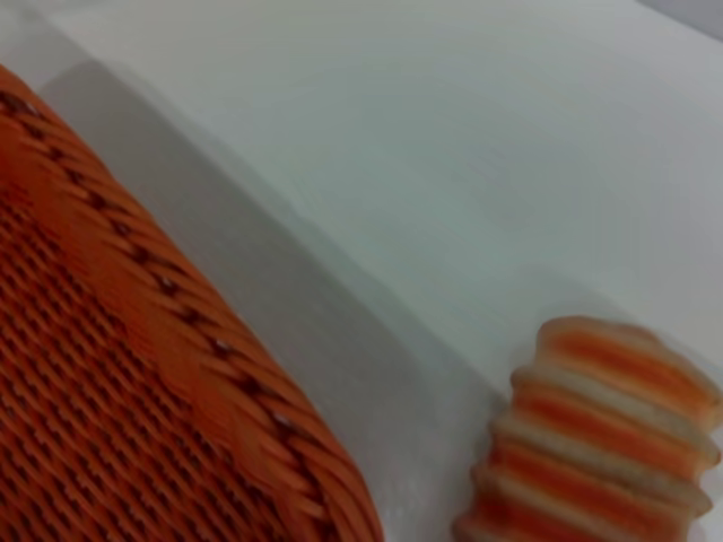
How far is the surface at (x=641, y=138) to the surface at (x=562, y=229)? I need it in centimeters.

~5.6 centimeters

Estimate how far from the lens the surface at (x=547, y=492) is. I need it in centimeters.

~21.3 centimeters

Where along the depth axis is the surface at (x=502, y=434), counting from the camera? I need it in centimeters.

~22.6 centimeters

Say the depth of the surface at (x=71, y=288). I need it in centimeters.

~26.9 centimeters

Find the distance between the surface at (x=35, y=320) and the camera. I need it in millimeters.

~262 millimeters

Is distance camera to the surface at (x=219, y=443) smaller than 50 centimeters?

yep

